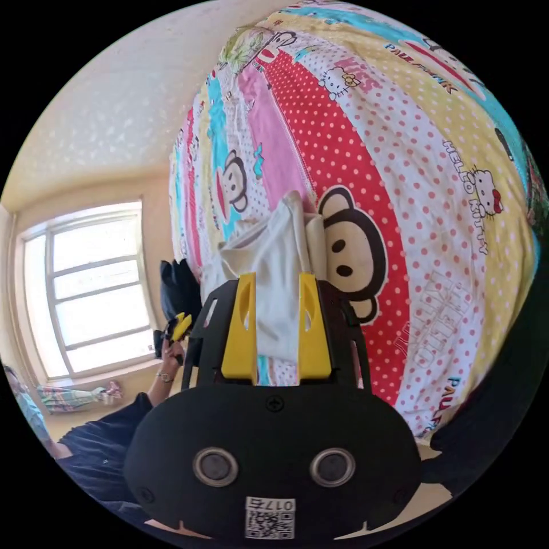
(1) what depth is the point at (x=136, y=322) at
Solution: Somewhere near 140.0 cm.
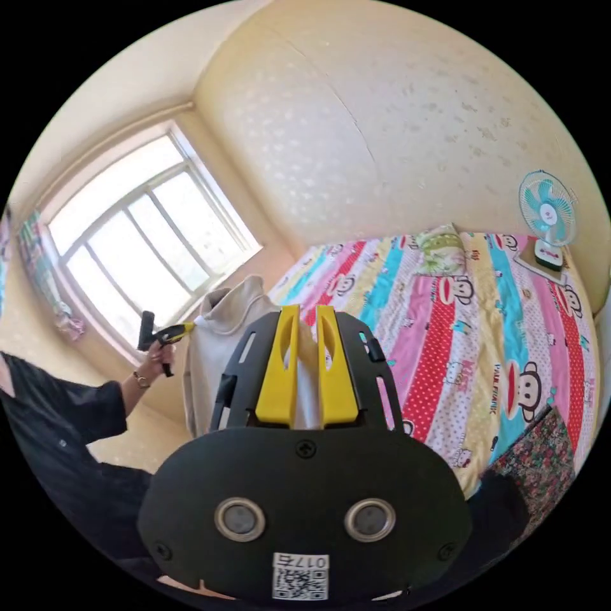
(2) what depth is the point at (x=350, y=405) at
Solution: Somewhere near 6.2 cm.
